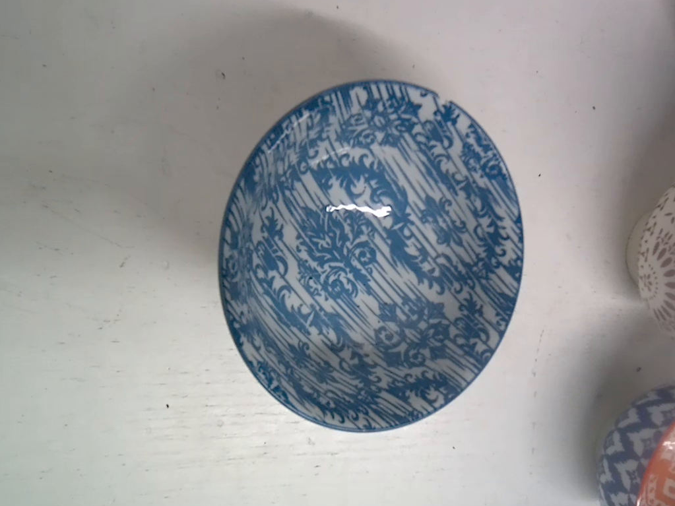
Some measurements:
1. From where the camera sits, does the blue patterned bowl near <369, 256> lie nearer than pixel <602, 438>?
Yes
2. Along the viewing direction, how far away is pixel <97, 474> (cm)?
Approximately 19 cm.
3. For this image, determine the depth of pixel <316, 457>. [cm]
That's 22 cm.
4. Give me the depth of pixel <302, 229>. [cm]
20 cm, roughly.
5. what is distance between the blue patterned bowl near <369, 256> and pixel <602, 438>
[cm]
My estimate is 21 cm.
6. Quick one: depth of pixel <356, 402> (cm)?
It's about 17 cm away.
